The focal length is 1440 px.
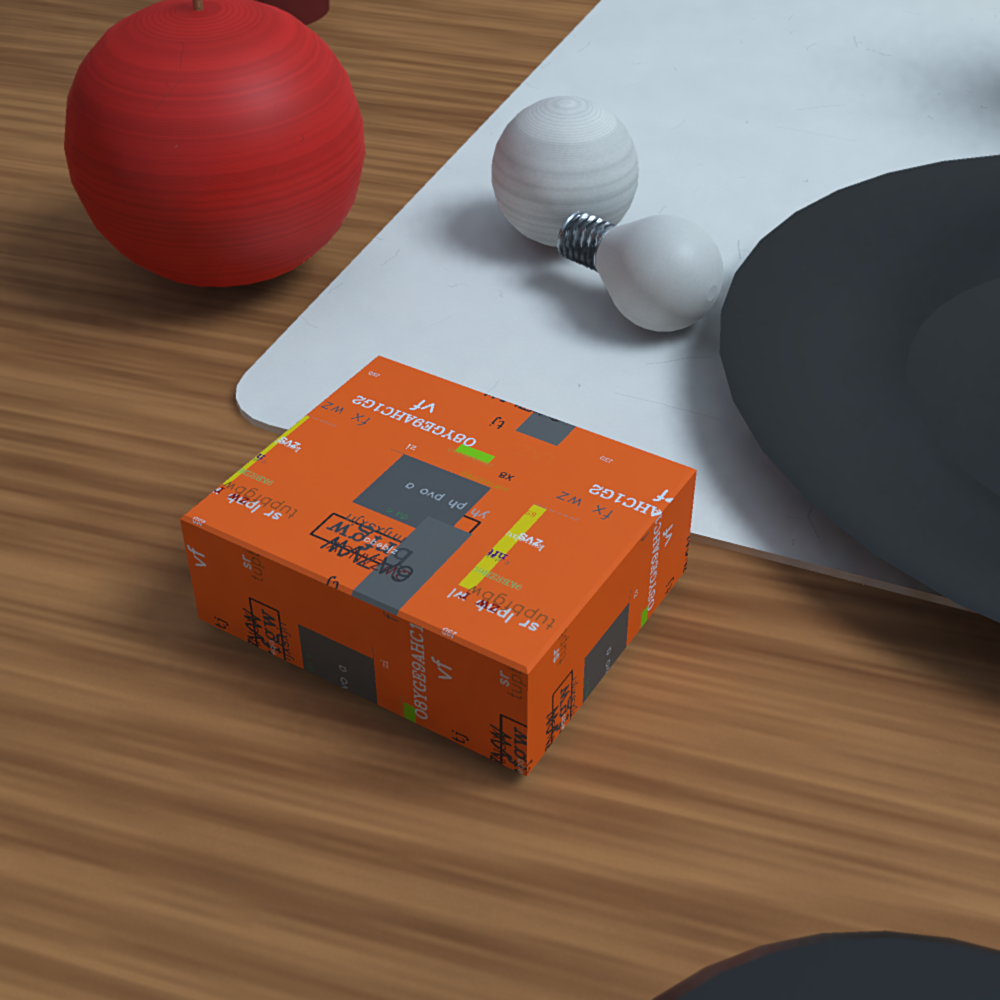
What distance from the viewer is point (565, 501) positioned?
11.46 inches

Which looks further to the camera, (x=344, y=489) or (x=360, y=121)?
(x=360, y=121)

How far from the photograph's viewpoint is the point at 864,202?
0.42 meters

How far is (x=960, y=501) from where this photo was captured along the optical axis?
32.3 cm

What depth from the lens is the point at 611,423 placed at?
0.36 m

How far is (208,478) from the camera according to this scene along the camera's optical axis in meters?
0.35

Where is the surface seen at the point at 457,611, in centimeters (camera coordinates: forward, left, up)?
(26.7, 0.8, -2.1)

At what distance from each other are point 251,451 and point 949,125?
278 millimetres

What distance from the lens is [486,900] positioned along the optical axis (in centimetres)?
25.6

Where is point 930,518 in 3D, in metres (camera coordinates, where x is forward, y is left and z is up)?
(0.314, -0.094, -0.004)

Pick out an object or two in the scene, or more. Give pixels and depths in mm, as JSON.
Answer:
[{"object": "ball", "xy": [563, 166], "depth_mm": 398}, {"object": "bulb", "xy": [649, 266], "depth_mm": 372}]

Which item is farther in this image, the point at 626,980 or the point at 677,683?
the point at 677,683

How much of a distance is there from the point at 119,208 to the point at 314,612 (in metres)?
0.15

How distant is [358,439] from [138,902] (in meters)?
0.10

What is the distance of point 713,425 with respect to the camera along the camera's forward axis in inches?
14.17

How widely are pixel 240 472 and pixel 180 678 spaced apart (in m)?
0.04

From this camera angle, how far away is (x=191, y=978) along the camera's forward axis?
0.801 ft

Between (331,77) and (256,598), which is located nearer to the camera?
(256,598)
